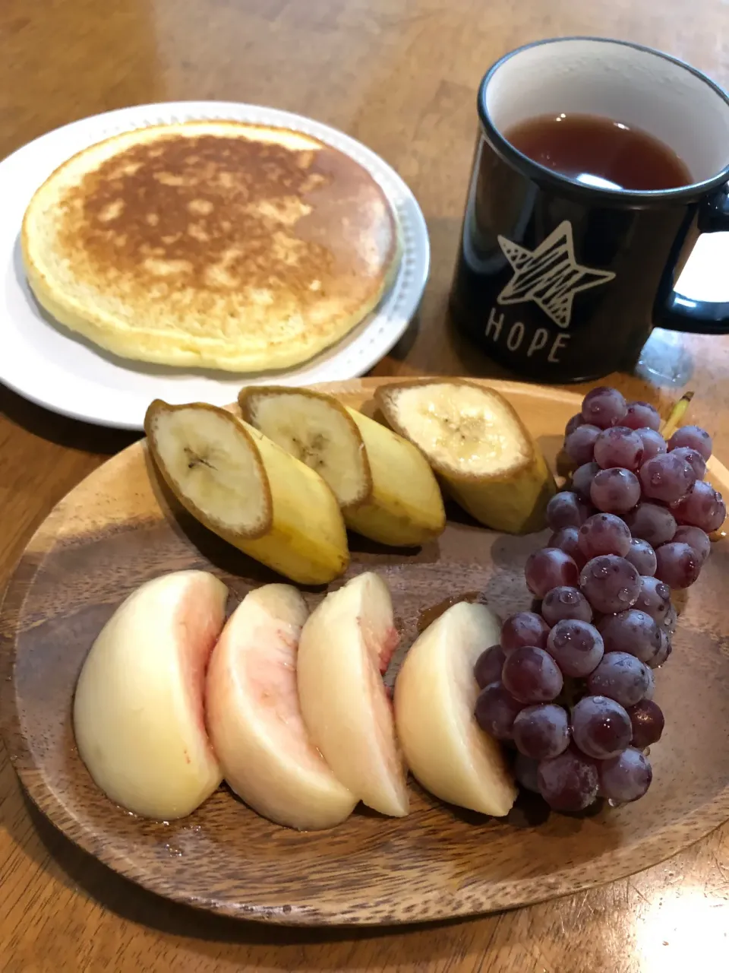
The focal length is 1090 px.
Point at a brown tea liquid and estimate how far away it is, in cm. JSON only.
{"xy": [600, 151], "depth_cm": 39.0}
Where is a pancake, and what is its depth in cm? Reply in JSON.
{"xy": [212, 244], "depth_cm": 41.2}
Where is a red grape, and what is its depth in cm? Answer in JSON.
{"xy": [568, 781], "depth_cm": 28.6}
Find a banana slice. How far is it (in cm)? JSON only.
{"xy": [248, 490], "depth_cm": 32.9}
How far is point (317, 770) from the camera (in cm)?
29.9
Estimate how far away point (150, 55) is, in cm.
55.0
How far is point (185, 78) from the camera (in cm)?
54.1
